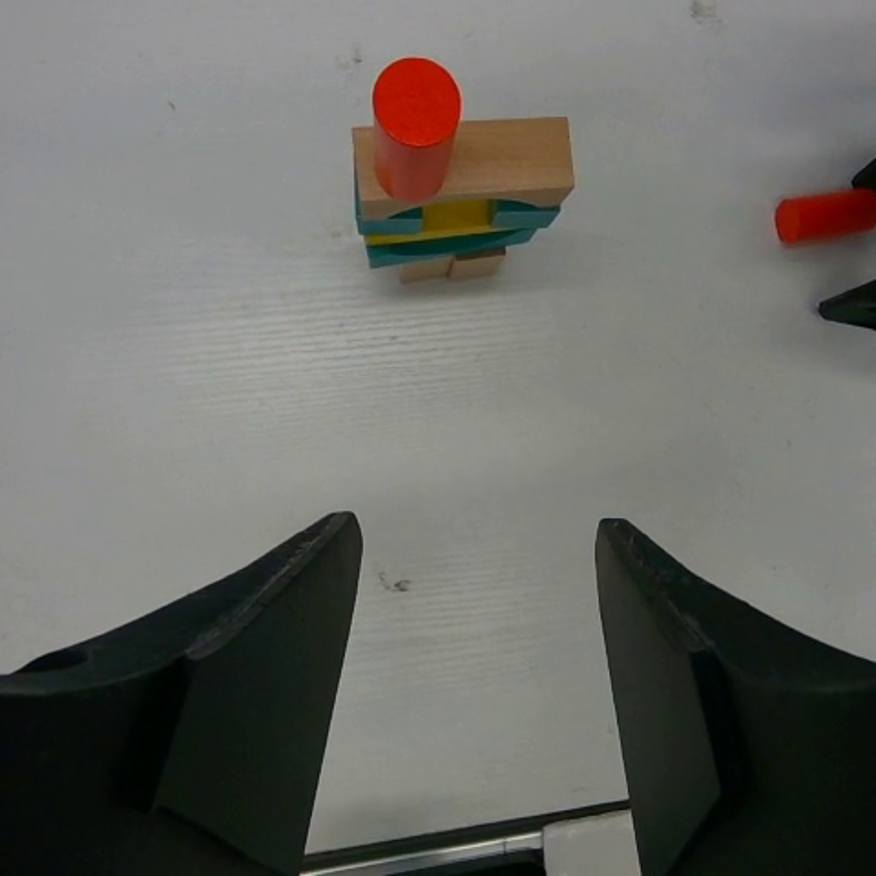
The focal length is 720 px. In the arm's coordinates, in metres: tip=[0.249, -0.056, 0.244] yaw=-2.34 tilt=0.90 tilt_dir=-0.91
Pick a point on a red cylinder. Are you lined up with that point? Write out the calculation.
Red cylinder: pixel (415, 92)
Spot straight below the gripper: (415, 484)
Error right in the image ≈ -0.012 m
Error up in the image ≈ 0.113 m
Image right, in the arm's axes = (cos(yaw), sin(yaw)) = (cos(-2.34), sin(-2.34)) = (-0.696, -0.718)
Image up, in the arm's axes = (-sin(yaw), cos(yaw)) = (0.718, -0.696)
Move = error right * image right + error up * image up = -0.012 * (-0.696, -0.718) + 0.113 * (0.718, -0.696) = (0.089, -0.070) m
Target = tip + move = (0.249, -0.056) + (0.089, -0.070) = (0.338, -0.126) m
Length of the move = sqrt(0.089^2 + (-0.070)^2) = 0.113 m
Lined up (within 0.02 m)? 0.113 >= 0.02, so no
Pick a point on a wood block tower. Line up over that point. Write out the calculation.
Wood block tower: pixel (451, 190)
Spot straight below the gripper: (415, 484)
Error right in the image ≈ 0.003 m
Error up in the image ≈ 0.105 m
Image right, in the arm's axes = (cos(yaw), sin(yaw)) = (cos(-2.34), sin(-2.34)) = (-0.696, -0.718)
Image up, in the arm's axes = (-sin(yaw), cos(yaw)) = (0.718, -0.696)
Move = error right * image right + error up * image up = 0.003 * (-0.696, -0.718) + 0.105 * (0.718, -0.696) = (0.073, -0.075) m
Target = tip + move = (0.249, -0.056) + (0.073, -0.075) = (0.322, -0.131) m
Length of the move = sqrt(0.073^2 + (-0.075)^2) = 0.105 m
Lined up before moving (within 0.02 m)? 0.105 >= 0.02, so no
